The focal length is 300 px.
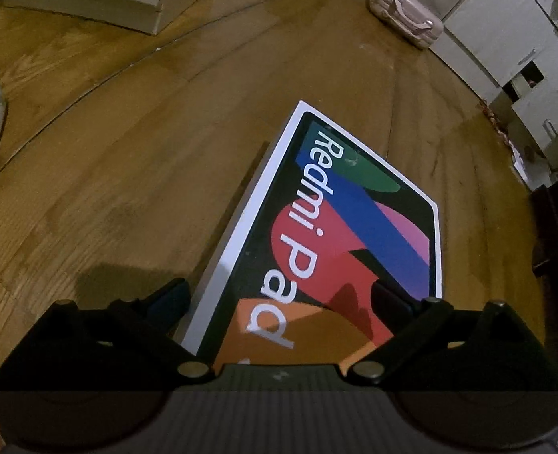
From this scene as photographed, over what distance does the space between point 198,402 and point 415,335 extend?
59 mm

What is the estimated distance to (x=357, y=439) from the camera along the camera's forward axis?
42mm

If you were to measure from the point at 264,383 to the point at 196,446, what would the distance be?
2.1 centimetres

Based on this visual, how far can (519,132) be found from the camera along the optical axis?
0.933 metres

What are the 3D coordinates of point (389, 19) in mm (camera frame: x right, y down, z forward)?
(344, -647, 724)

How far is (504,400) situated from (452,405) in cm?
1.5

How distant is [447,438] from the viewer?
0.126ft

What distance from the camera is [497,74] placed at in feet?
2.751

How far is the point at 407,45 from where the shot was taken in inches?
29.69

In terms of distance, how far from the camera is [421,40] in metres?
0.744

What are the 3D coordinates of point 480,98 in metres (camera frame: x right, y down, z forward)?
(0.835, -0.533, 0.950)

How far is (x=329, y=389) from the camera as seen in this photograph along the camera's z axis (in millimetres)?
56

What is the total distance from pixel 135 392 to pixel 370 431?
4.7 cm

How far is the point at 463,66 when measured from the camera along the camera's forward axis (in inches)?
34.64

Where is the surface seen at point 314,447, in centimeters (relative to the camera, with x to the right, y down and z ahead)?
(0.6, 3.8, 4.1)

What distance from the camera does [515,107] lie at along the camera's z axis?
29.99 inches

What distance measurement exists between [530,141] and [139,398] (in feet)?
4.877

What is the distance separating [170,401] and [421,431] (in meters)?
0.049
